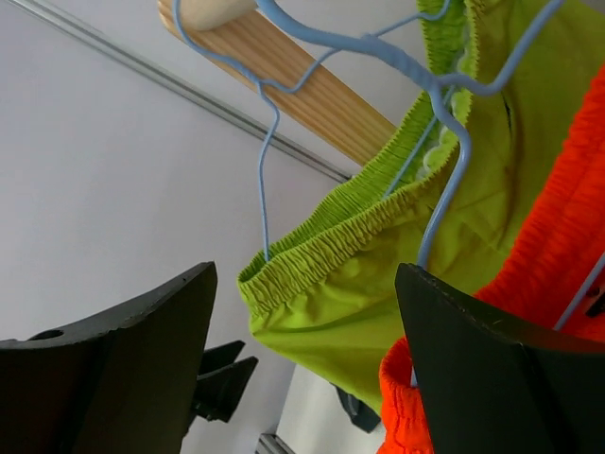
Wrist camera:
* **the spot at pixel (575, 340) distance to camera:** 7cm
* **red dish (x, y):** No red dish in this image
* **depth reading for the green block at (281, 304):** Not found
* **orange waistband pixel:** (548, 273)
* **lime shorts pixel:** (364, 293)
